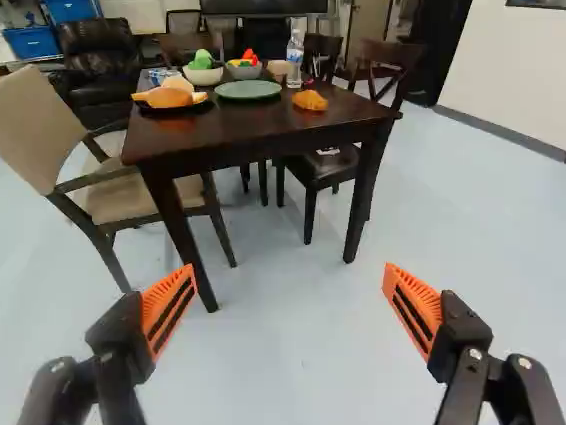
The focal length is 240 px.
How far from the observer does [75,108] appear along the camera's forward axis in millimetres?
2493

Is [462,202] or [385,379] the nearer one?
[385,379]

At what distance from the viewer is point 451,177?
1807 millimetres

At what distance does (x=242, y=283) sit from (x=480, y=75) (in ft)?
10.657

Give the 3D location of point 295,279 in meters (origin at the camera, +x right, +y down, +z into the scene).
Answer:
(0.059, 0.309, 1.084)

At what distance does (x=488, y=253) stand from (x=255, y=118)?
1.349 m

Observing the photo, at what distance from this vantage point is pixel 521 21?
207.8 centimetres

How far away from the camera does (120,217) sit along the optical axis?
34.80 inches

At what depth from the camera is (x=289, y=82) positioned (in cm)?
99.6

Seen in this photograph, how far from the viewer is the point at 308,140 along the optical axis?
2.256ft

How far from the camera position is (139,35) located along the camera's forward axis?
128.18 inches

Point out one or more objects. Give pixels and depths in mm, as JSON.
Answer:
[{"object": "dark table", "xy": [251, 127], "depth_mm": 668}, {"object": "empty green plate", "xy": [248, 90], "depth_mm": 946}, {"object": "orange-brown croissant", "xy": [310, 99], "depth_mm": 760}, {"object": "bottle", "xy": [295, 62], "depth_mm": 944}, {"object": "beige armchair", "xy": [111, 187], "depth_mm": 964}]

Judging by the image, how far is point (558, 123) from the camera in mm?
2035

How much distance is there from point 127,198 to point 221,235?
374 millimetres

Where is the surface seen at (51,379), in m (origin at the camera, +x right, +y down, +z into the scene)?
(-0.095, 0.068, 0.094)

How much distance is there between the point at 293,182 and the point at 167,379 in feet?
4.352

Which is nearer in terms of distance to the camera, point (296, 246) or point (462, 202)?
point (296, 246)
